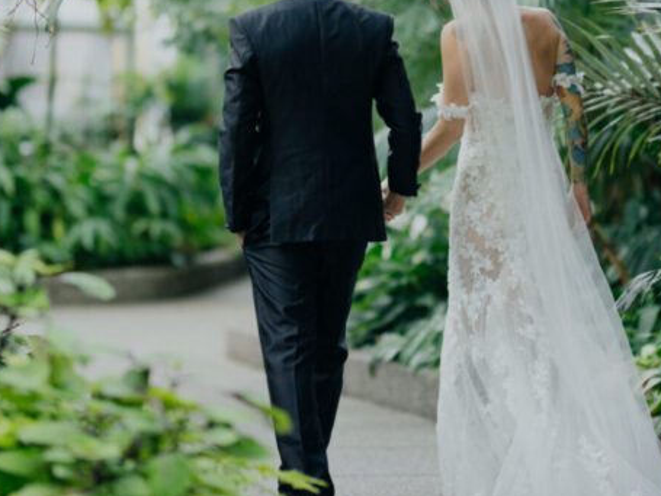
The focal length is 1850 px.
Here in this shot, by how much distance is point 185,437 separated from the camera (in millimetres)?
4321

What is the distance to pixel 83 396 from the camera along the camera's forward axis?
4.37 m

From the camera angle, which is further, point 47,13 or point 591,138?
point 591,138

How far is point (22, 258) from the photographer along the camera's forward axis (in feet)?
14.5

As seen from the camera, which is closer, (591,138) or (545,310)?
(545,310)

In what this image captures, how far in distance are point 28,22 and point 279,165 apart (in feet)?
61.7

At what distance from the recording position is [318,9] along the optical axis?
616cm

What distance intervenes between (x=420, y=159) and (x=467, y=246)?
13.6 inches

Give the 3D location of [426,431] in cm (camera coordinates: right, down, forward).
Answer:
(51, 96, 979)

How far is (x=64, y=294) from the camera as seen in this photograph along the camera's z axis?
17335 millimetres

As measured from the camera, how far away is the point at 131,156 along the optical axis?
62.7 ft

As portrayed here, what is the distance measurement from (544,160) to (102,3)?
451 inches

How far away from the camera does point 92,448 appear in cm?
410

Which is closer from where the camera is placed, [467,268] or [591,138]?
[467,268]

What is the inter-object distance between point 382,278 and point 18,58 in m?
15.7

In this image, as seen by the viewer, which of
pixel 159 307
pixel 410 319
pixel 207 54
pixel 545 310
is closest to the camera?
pixel 545 310

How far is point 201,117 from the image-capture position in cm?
2577

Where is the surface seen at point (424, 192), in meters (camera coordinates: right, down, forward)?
(0.58, -0.34, 11.37)

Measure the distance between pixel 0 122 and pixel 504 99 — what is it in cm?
1307

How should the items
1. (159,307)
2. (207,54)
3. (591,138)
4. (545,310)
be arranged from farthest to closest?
(207,54), (159,307), (591,138), (545,310)

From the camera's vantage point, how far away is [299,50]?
20.0 ft

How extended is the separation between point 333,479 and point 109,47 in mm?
19884

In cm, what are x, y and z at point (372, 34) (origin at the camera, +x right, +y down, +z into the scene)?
(14, -72, 619)
